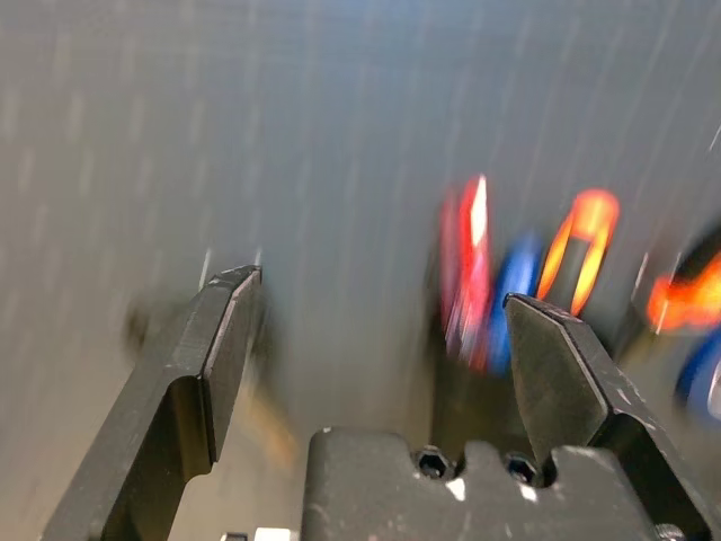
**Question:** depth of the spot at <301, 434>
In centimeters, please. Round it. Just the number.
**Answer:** 28

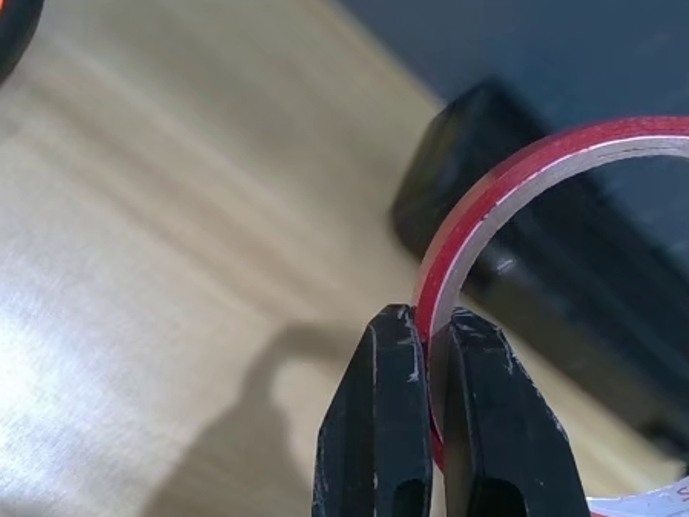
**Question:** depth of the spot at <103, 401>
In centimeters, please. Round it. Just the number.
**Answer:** 15

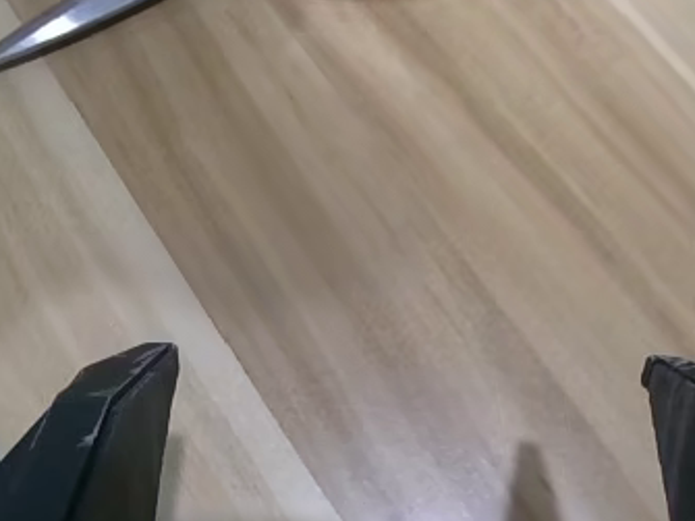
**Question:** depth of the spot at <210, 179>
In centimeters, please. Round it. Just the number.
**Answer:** 20

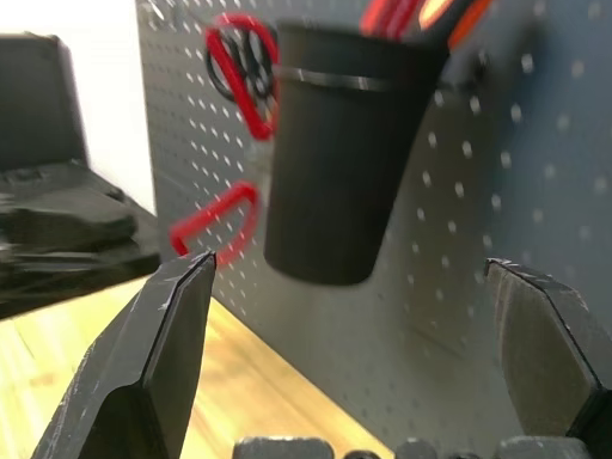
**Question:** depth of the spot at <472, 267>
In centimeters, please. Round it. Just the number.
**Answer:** 28

